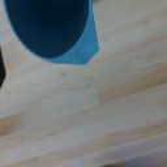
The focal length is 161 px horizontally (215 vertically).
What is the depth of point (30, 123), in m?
0.346
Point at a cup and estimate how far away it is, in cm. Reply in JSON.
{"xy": [49, 29], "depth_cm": 20.0}
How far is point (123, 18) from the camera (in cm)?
25.1
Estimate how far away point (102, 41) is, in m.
0.266
